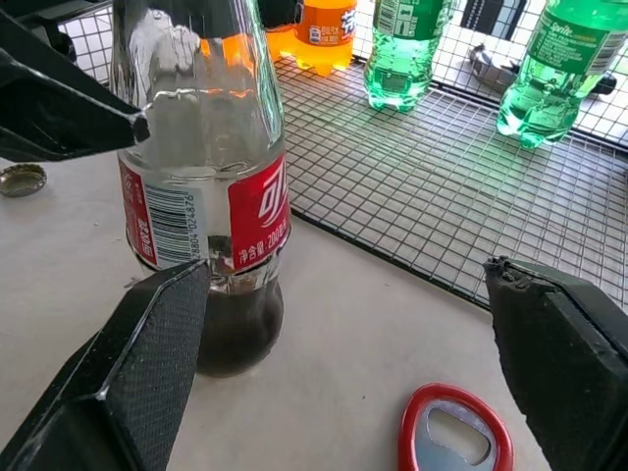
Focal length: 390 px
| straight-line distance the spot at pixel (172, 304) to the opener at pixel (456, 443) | 139 mm |
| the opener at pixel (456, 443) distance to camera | 158 mm |
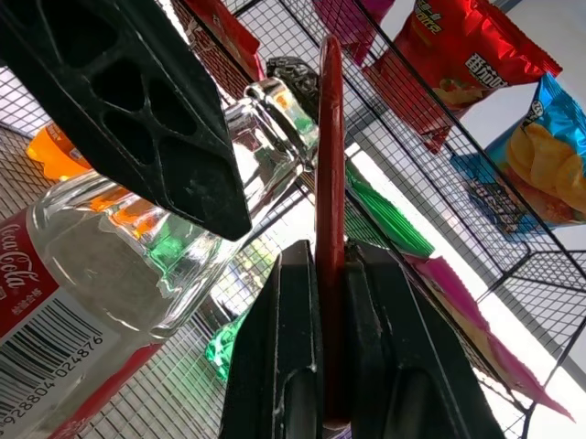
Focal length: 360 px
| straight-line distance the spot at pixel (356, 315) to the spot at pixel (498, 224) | 439 mm |
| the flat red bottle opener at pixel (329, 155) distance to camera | 87 mm |
